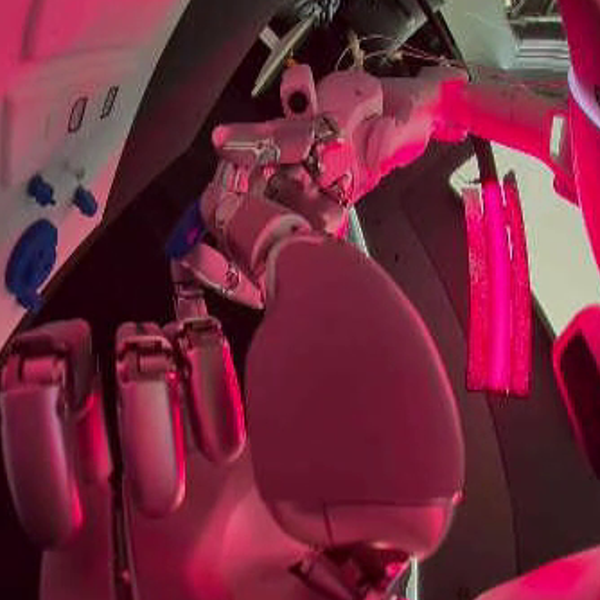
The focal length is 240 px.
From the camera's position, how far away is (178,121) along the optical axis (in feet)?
1.164

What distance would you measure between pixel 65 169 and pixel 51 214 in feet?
0.130

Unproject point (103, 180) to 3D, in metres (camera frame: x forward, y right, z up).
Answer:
(0.199, -0.219, 0.113)

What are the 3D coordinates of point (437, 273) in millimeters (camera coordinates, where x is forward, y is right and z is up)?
(1628, 999, 146)

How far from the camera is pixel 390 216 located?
2.199 metres

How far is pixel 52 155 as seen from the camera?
89mm

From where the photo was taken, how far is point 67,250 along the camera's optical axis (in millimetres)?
191

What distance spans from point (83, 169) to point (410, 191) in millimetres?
2438

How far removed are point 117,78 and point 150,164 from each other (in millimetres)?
275

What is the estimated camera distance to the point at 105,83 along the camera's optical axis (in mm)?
103

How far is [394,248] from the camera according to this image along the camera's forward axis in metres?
2.017

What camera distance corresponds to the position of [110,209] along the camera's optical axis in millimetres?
274

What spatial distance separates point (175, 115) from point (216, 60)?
0.106m

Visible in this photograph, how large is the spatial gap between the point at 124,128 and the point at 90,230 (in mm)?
137

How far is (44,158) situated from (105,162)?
0.120 metres

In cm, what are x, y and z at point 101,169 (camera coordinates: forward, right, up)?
(18.1, -20.4, 11.4)

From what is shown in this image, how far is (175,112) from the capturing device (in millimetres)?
305

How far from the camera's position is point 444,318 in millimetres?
1467
